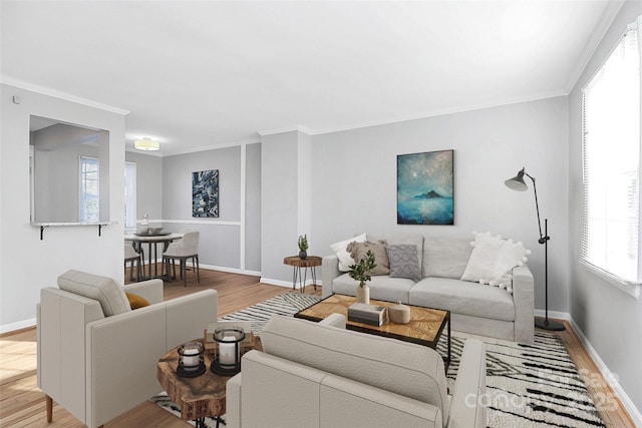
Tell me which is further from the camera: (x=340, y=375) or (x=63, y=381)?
(x=63, y=381)

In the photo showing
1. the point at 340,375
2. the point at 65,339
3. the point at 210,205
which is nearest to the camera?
the point at 340,375

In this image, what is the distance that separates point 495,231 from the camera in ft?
12.5

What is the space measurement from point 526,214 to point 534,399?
227cm

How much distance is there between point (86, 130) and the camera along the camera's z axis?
14.2 feet

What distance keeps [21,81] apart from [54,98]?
12.8 inches

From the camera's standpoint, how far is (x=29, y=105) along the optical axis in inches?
132

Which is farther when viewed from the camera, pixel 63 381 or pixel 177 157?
pixel 177 157

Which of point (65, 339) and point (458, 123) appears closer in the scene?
point (65, 339)

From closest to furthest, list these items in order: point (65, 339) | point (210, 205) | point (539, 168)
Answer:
point (65, 339)
point (539, 168)
point (210, 205)

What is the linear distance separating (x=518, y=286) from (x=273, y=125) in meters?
3.86

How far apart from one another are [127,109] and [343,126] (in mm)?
3004

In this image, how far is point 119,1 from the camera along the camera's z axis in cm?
202

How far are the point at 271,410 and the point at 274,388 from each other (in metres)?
0.09

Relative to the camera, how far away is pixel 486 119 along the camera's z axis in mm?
3902

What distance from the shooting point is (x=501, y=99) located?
3.76 metres

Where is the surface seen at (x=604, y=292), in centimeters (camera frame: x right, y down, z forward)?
(214, 59, 236)

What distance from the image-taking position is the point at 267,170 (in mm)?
5230

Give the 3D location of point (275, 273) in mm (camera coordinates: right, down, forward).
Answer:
(-757, 982, 5199)

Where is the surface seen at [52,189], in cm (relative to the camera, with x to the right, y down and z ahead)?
(-468, -42, 546)

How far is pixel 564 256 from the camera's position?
348 cm

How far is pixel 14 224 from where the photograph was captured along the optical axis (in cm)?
325

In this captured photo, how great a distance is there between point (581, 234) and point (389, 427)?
3068mm
